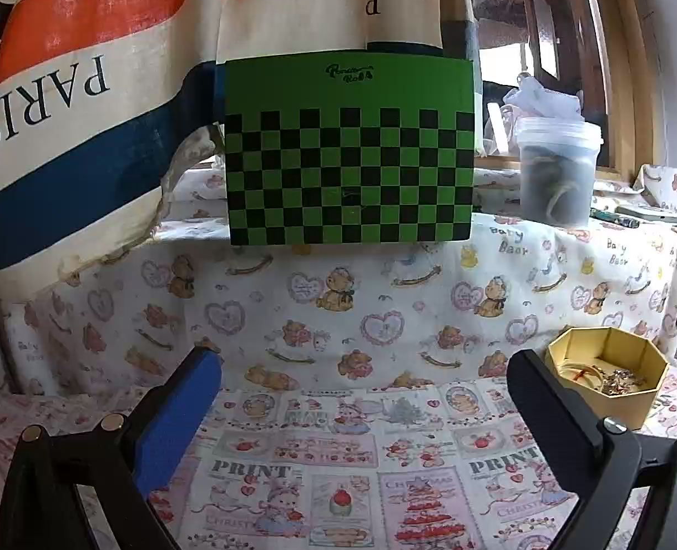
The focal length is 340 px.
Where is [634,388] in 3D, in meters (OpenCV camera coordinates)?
(0.281, 0.118, 0.222)

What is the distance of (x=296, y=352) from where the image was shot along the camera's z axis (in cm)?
28.9

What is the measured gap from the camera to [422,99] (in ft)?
0.663

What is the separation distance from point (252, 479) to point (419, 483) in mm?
109

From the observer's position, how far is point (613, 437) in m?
0.051

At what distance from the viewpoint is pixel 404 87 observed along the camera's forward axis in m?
0.199

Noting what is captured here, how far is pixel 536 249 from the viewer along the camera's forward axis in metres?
0.262

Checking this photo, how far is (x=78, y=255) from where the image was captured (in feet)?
0.768

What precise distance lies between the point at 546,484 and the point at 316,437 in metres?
0.171

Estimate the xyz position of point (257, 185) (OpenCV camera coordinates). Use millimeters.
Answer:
(-56, -60, 223)

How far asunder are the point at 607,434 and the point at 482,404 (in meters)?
0.233

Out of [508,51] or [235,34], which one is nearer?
[235,34]

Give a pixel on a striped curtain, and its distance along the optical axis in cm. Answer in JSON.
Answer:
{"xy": [141, 48], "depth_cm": 20.7}

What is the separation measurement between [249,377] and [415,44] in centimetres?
36.5

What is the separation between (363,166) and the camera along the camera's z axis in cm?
21.9

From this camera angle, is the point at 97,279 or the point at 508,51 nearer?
the point at 97,279

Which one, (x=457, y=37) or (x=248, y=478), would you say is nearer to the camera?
(x=248, y=478)

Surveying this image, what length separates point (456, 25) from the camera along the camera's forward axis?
0.732 feet
